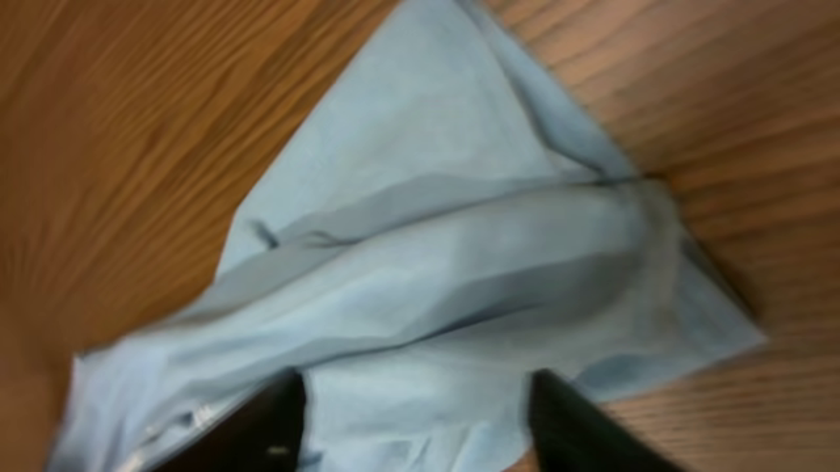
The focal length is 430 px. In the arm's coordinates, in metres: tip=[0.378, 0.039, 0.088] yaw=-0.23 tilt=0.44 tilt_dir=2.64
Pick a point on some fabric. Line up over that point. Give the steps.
Fabric: at (482, 261)
Where the gripper would land: (502, 266)
Error right in the image: about -0.007 m
Error up in the image: about 0.001 m
Image right, in the arm's axes = (cos(yaw), sin(yaw)) = (cos(-0.23), sin(-0.23)) = (0.974, -0.228)
Image up, in the arm's axes = (-sin(yaw), cos(yaw)) = (0.228, 0.974)
Move = error right * image right + error up * image up = -0.007 * (0.974, -0.228) + 0.001 * (0.228, 0.974) = (-0.007, 0.003) m
Goal = tip + move = (0.378, 0.039) + (-0.007, 0.003) = (0.371, 0.042) m
Length of the move = sqrt((-0.007)^2 + 0.003^2) = 0.008 m
Already lined up (within 0.02 m)? 0.008 < 0.02, so yes
